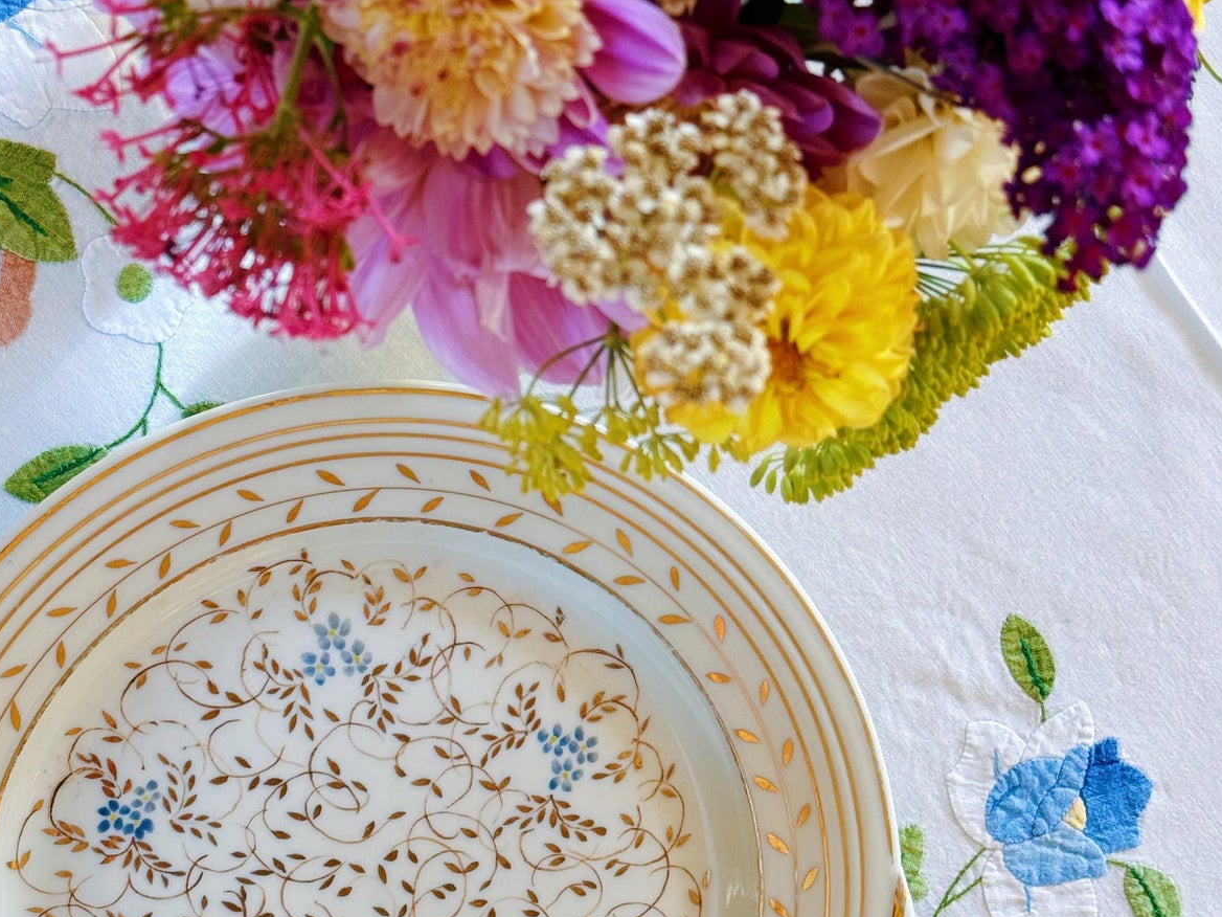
camera to the green foliage sprig at pixel (x=941, y=373) distance pls
Answer in m. Digits only. -> 0.439
Looking at this photo, what's the depth of the pink pentas flower at pixel (x=238, y=165)? Answer in m. Digits only. -> 0.405
please estimate depth for the surface at (x=1000, y=748)
Answer in m. Digits only. -> 0.631
Please tell me whether the white yarrow cluster or the surface at (x=1199, y=385) is farther from the camera. -> surface at (x=1199, y=385)
Looking at this photo, is the cream carnation at pixel (x=929, y=168) or the surface at (x=1119, y=435) farther from where the picture was taken? -> surface at (x=1119, y=435)
